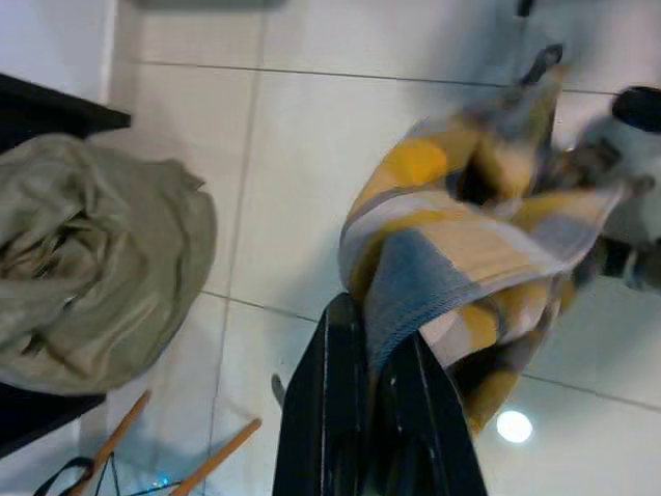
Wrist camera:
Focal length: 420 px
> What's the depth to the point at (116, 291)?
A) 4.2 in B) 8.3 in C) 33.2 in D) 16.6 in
C) 33.2 in
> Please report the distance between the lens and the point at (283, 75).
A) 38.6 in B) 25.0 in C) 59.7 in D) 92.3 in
A) 38.6 in
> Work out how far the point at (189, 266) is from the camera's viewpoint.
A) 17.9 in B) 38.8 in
B) 38.8 in
